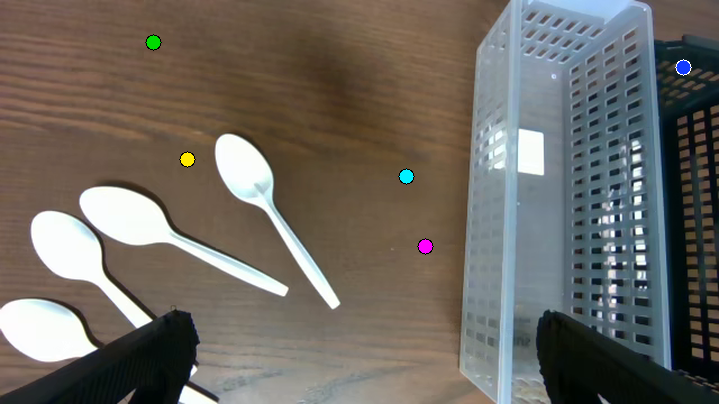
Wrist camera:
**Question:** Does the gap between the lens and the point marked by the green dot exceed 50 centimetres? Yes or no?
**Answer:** No.

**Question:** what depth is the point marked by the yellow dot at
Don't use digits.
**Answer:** Thirty centimetres.

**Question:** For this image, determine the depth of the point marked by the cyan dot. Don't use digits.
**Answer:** Thirty-four centimetres.

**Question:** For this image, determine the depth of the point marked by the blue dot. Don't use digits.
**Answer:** Thirty-four centimetres.

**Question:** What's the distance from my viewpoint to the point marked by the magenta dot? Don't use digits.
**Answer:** Thirty-three centimetres.

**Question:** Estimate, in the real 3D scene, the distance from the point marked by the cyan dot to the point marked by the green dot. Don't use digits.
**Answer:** Twenty-five centimetres.

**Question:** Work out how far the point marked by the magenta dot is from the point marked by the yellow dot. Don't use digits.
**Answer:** Twenty-two centimetres.

